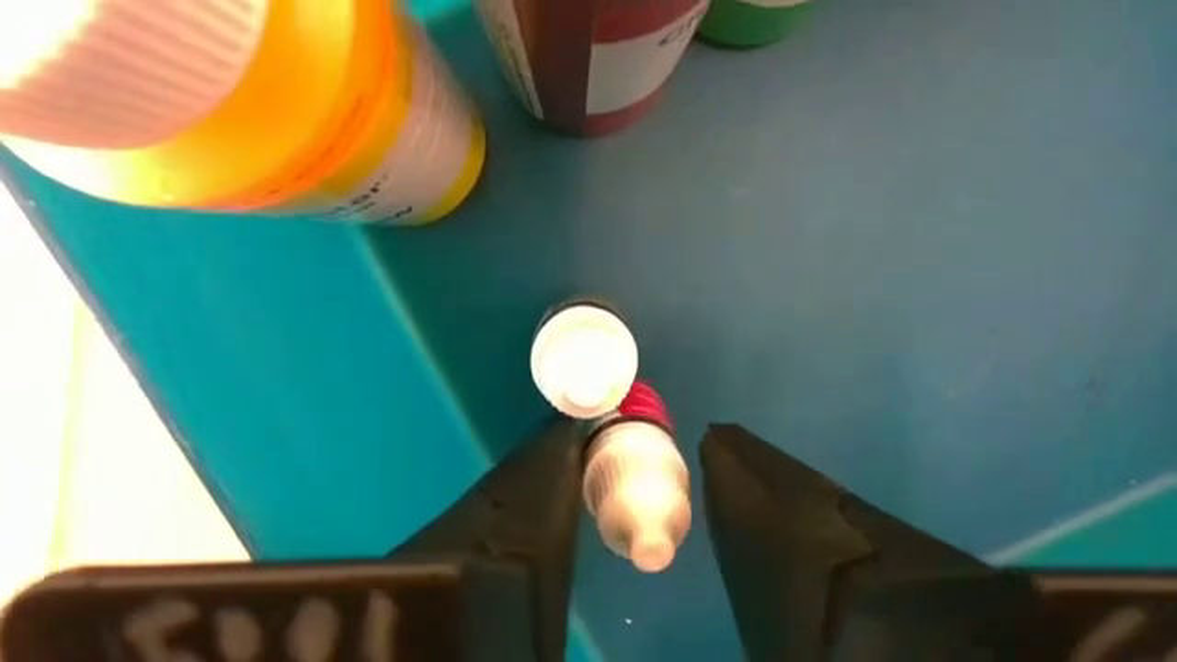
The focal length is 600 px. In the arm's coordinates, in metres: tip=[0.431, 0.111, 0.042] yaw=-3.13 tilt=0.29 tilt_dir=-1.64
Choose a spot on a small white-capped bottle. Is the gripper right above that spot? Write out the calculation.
Small white-capped bottle: pixel (582, 346)
Spot straight below the gripper: (648, 440)
Error right in the image ≈ -0.012 m
Error up in the image ≈ 0.018 m
Image right, in the arm's axes = (cos(yaw), sin(yaw)) = (cos(-3.13), sin(-3.13)) = (-1.000, -0.012)
Image up, in the arm's axes = (-sin(yaw), cos(yaw)) = (0.012, -1.000)
Move = error right * image right + error up * image up = -0.012 * (-1.000, -0.012) + 0.018 * (0.012, -1.000) = (0.012, -0.018) m
Goal = tip + move = (0.431, 0.111) + (0.012, -0.018) = (0.443, 0.093) m
Length of the move = sqrt(0.012^2 + (-0.018)^2) = 0.022 m
Lined up (within 0.02 m)? 0.022 >= 0.02, so no
